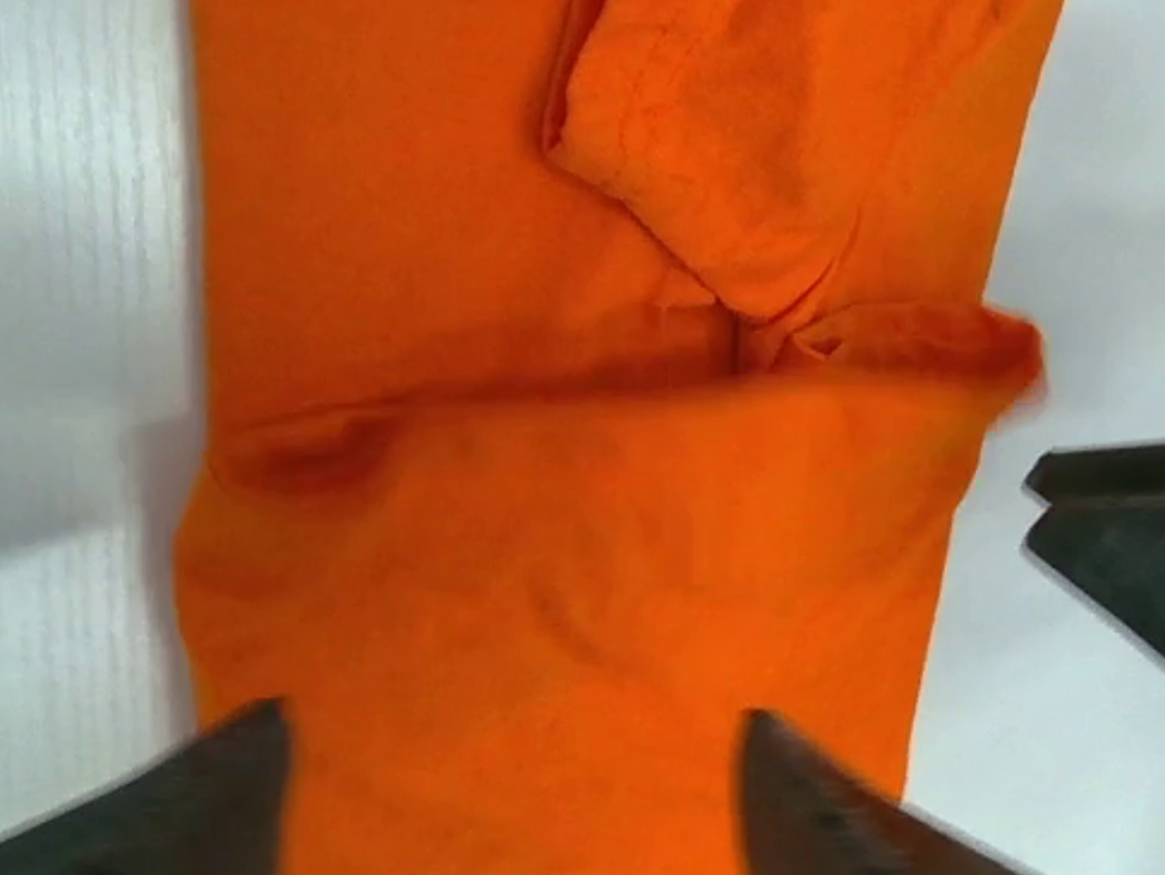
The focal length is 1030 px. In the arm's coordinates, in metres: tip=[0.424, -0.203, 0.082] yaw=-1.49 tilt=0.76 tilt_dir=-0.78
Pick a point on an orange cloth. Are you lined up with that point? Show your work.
Orange cloth: at (578, 492)
Spot straight below the gripper: (336, 586)
Error right in the image ≈ 0.058 m
Error up in the image ≈ 0.007 m
Image right, in the arm's axes = (cos(yaw), sin(yaw)) = (cos(-1.49), sin(-1.49)) = (0.081, -0.997)
Image up, in the arm's axes = (-sin(yaw), cos(yaw)) = (0.997, 0.081)
Move = error right × image right + error up × image up = 0.058 × (0.081, -0.997) + 0.007 × (0.997, 0.081) = (0.012, -0.057) m
New position = tip + move = (0.424, -0.203) + (0.012, -0.057) = (0.436, -0.260) m
Length of the move = √(0.012² + (-0.057)²) = 0.058 m
Lined up (within 0.02 m)? 0.058 ≥ 0.02, so no
